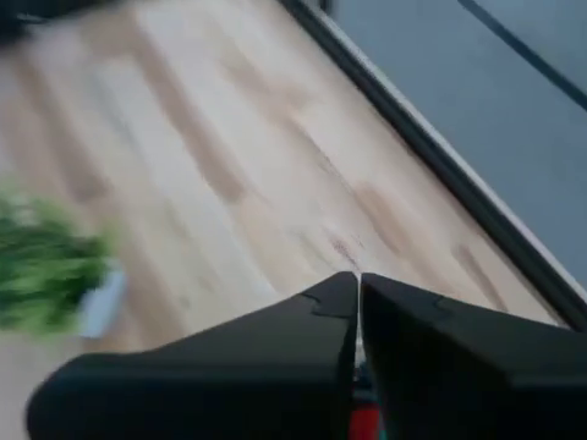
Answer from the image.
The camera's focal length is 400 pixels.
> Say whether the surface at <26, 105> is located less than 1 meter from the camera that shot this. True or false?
True
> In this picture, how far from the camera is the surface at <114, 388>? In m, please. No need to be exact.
I'd estimate 0.04 meters.
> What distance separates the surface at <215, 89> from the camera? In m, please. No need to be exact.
0.51 meters, roughly.
